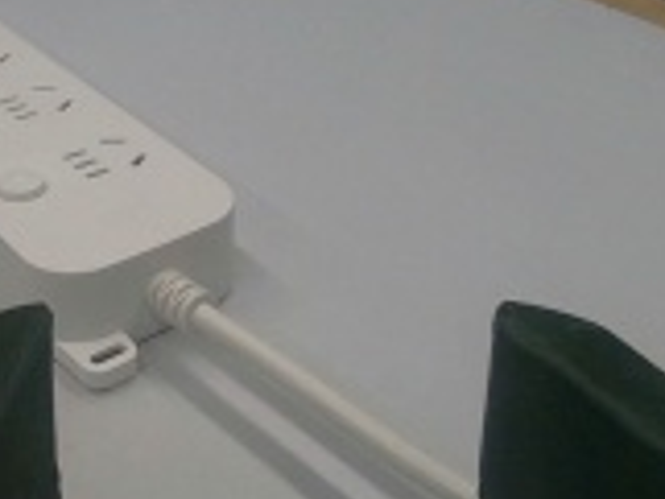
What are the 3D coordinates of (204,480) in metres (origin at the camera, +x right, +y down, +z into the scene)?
(-0.031, 0.056, 0.214)

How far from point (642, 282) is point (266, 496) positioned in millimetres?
160

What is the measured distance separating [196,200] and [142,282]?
3.1 centimetres

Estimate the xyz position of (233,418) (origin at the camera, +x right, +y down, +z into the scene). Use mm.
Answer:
(-26, 44, 232)

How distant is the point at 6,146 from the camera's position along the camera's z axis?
0.866 feet

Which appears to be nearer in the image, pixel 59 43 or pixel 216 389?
pixel 216 389

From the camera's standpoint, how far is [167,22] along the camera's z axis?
1.421 feet

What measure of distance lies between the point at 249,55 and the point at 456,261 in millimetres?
161

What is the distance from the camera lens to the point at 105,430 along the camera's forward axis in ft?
0.725

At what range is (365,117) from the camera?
1.250 ft

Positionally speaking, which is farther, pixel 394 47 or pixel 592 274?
pixel 394 47

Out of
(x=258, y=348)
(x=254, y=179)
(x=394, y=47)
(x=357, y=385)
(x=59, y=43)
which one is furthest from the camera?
(x=394, y=47)

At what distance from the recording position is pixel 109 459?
0.701 ft

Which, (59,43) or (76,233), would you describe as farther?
(59,43)

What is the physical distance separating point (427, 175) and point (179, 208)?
0.126 m

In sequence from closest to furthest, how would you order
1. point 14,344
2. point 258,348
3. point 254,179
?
point 14,344
point 258,348
point 254,179

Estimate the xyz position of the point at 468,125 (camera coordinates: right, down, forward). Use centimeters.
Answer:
(5.3, -5.0, 38.6)

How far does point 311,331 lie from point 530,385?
174 mm

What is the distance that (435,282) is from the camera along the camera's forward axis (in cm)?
29.6

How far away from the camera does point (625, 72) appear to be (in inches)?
17.78

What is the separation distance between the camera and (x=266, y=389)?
243 mm

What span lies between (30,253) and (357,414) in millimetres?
92

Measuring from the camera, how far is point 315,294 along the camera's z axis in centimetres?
28.0
